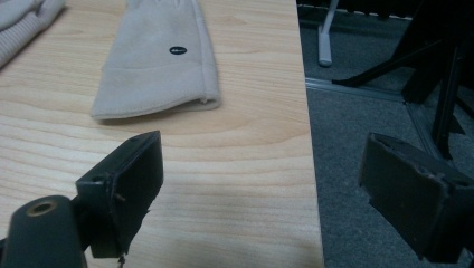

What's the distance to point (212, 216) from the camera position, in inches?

Depth: 4.8 inches.

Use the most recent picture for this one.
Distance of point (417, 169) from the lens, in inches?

2.7 inches, roughly.

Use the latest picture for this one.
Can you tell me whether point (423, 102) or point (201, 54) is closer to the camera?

Point (201, 54) is nearer the lens.

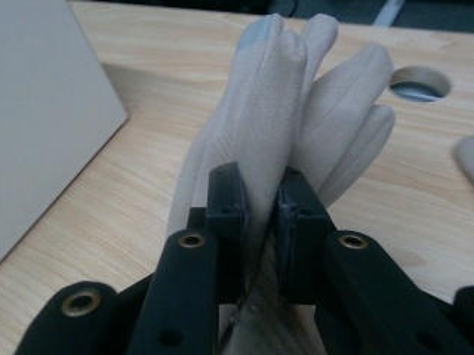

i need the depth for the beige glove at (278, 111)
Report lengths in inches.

Somewhere near 3.7 inches.

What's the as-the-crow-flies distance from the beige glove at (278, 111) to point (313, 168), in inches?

~1.5 inches

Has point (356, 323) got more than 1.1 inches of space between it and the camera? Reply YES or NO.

YES

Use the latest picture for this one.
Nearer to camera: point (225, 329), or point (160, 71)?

I'd say point (225, 329).

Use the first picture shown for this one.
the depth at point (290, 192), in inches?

5.3 inches or so.

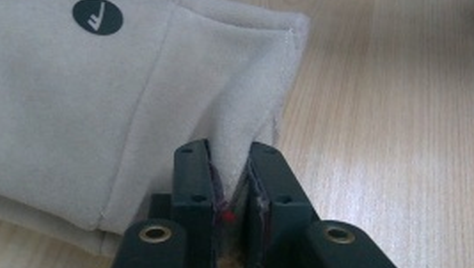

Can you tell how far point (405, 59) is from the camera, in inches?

It's about 8.7 inches away.

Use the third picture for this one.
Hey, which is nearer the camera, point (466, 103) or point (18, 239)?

Looks like point (18, 239).

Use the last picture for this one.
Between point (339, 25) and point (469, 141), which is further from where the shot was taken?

Point (339, 25) is more distant.

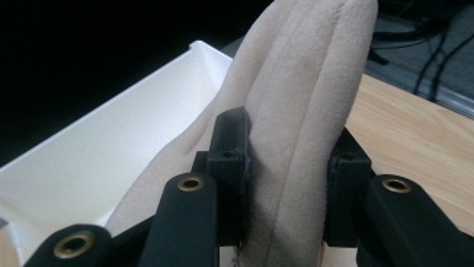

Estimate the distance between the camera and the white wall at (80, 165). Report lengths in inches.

Its depth is about 14.6 inches.

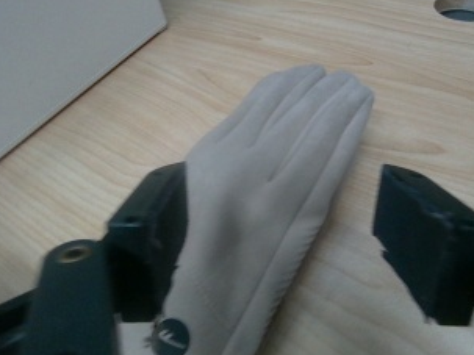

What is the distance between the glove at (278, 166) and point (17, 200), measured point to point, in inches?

Around 7.0 inches.

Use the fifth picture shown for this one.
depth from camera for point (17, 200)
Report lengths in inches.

Roughly 9.0 inches.

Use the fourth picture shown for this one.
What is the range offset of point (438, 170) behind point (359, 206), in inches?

My estimate is 11.0 inches.

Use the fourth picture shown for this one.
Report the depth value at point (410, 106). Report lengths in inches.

Looks like 16.6 inches.

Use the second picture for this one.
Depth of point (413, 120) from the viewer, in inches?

I'd estimate 10.3 inches.

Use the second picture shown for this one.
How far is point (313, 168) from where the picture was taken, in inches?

Roughly 4.9 inches from the viewpoint.

